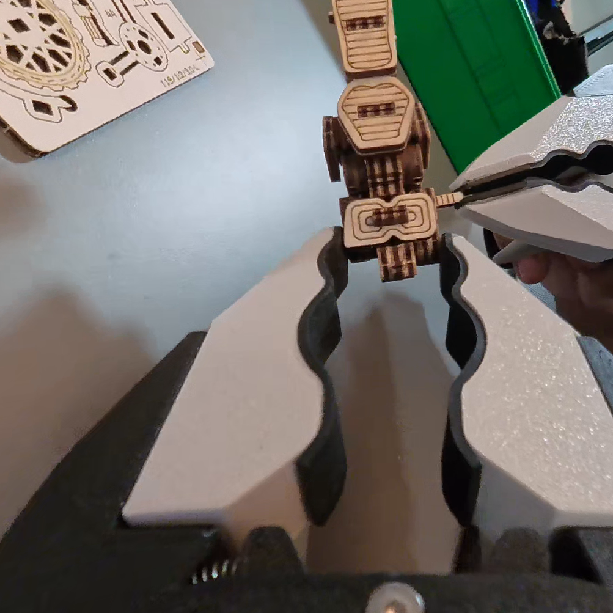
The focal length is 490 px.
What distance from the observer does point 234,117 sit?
19.5 cm

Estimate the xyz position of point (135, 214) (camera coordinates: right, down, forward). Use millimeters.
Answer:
(-45, -26, 146)

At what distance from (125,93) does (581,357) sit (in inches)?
5.65

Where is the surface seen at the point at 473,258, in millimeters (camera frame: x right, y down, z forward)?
(40, -12, 112)

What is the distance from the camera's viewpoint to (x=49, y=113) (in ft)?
0.439

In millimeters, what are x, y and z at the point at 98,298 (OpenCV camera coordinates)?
(-48, -3, 131)

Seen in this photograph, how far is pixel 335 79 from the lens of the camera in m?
0.283

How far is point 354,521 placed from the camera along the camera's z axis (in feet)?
0.575

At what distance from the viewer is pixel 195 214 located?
0.164 metres

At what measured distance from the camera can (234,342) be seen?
0.096 meters

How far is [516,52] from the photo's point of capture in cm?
34.6

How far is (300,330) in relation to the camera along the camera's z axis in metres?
0.096

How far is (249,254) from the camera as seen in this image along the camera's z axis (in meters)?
0.177

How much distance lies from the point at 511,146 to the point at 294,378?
108 millimetres
